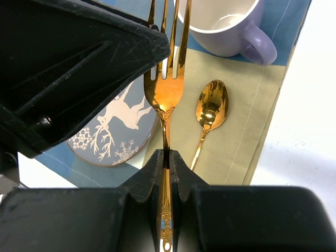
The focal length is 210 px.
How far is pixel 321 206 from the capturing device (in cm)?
3.1

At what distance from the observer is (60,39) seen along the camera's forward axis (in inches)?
3.03

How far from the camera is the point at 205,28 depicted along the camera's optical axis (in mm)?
285

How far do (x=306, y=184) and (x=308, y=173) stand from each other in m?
0.013

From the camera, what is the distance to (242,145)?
260mm

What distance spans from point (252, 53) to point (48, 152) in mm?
397

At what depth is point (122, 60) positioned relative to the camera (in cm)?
9.8

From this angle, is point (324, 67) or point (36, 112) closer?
point (36, 112)

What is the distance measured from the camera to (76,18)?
76mm

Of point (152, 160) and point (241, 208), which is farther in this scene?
point (152, 160)

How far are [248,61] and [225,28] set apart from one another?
97 millimetres

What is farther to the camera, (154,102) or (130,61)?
(154,102)

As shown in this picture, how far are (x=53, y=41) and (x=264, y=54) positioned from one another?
0.567ft

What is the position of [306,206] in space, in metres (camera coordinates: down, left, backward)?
(0.012, -0.021, -0.031)

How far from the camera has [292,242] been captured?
1.11 inches

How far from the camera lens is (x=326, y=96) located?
0.751 feet

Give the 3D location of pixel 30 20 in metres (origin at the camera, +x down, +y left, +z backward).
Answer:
(-0.035, 0.046, -0.069)
